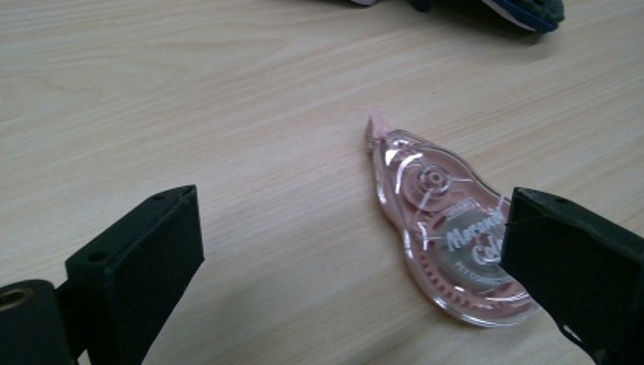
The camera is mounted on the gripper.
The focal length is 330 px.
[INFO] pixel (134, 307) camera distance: 2.5 in
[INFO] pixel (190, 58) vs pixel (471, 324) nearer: pixel (471, 324)
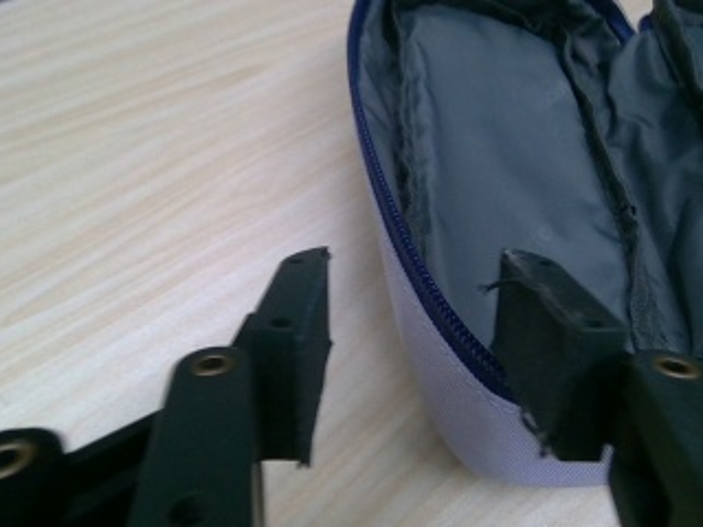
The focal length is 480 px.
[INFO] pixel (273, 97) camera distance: 9.0 in
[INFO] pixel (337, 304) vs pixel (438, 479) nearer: pixel (438, 479)
